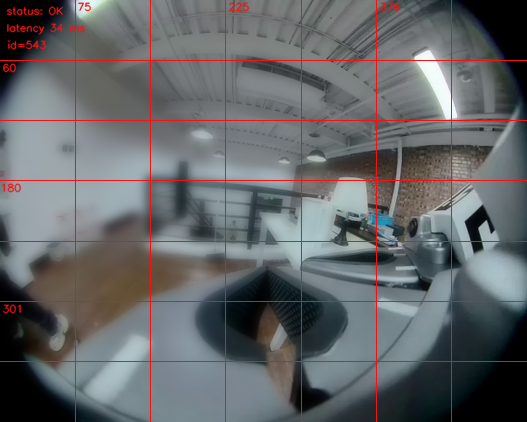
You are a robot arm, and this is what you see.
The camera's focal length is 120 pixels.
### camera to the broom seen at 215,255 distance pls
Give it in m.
Roughly 1.5 meters.

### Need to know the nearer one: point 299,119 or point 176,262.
Point 176,262.

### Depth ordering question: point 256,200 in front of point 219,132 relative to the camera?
Yes.

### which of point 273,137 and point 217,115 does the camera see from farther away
Point 273,137.

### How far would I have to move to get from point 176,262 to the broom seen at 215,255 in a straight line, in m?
Roughly 0.5 meters.

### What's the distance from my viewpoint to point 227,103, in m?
Roughly 2.5 meters.

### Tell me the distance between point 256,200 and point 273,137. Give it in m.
Roughly 4.2 meters.

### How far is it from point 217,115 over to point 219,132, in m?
Roughly 1.1 meters.

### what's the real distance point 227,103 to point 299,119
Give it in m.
Roughly 1.9 meters.

